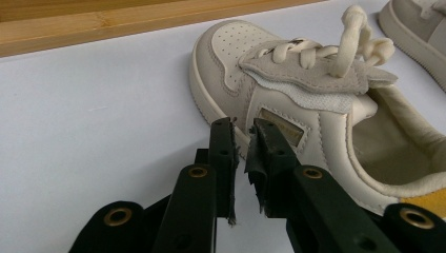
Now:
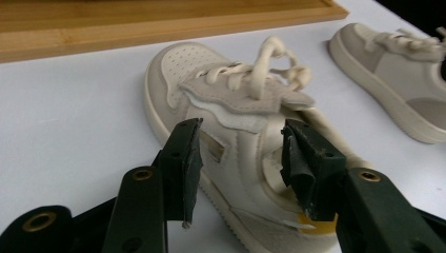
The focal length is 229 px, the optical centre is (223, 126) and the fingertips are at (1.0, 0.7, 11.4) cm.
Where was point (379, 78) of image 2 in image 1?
[432, 46]
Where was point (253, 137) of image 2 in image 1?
[340, 118]
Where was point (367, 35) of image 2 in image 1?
[423, 2]
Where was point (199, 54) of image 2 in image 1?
[249, 32]
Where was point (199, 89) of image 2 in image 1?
[266, 68]
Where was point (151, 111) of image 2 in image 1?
[205, 95]
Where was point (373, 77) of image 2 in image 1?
[426, 46]
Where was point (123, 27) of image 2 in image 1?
[159, 8]
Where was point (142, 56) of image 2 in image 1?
[181, 37]
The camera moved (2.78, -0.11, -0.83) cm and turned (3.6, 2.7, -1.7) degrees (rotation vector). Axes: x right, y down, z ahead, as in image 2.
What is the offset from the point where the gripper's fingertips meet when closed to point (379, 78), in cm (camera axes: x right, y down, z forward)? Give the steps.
Match in image 1: (432, 46)
Lens distortion: small
Corrected for the turn = (432, 46) rotated by (-3.6, -2.7, 1.7) degrees = (411, 70)
Disparity in x = 411 - 379 = 32 px
Pixels from centre = 411 - 223 = 188 px
Depth = (focal length × move right - pixels from centre × move ahead) / disparity = (229 × 2.78 - 188 × (-0.83)) / 32 = (636.62 - (-156.04)) / 32 = 792.66 / 32 = 24.8 cm
Right of the camera ≈ 17.1 cm
Down from the camera ≈ -5.3 cm
Offset = (right, down, depth) - fingertips = (17.1, -5.3, 24.8) - (1.0, 0.7, 11.4) = (16.1, -6.0, 13.4) cm
Is that point where the fingertips would close? no
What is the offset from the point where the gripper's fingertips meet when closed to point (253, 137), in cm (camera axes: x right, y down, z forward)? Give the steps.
Match in image 1: (340, 118)
Lens distortion: small
Corrected for the turn = (340, 118) rotated by (-3.6, -2.7, 1.7) degrees = (327, 136)
Disparity in x = 327 - 253 = 74 px
Pixels from centre = 327 - 223 = 104 px
Depth = (focal length × move right - pixels from centre × move ahead) / disparity = (229 × 2.78 - 104 × (-0.83)) / 74 = (636.62 - (-86.32)) / 74 = 722.94 / 74 = 9.8 cm
Right of the camera = (x - centre x) × depth / focal length = (253 - 223) × 9.8 / 229 = 1.3 cm
Down from the camera = (y - centre y) × depth / focal length = (137 - 126) × 9.8 / 229 = 0.5 cm
Offset = (right, down, depth) - fingertips = (1.3, 0.5, 9.8) - (1.0, 0.7, 11.4) = (0.3, -0.2, -1.6) cm
Is that point where the fingertips would close? yes
